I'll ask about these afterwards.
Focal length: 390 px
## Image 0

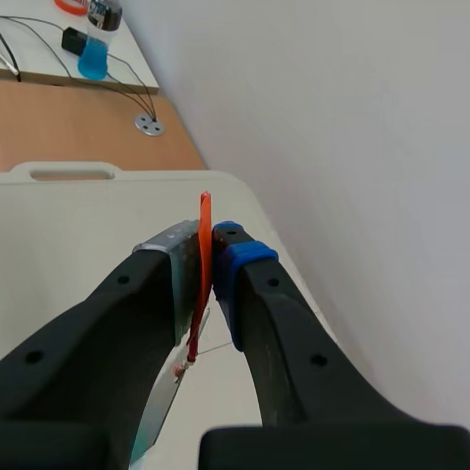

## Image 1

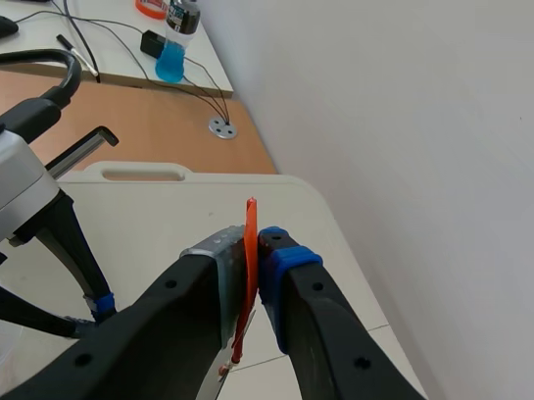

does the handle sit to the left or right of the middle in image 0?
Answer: left
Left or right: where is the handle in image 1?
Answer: left
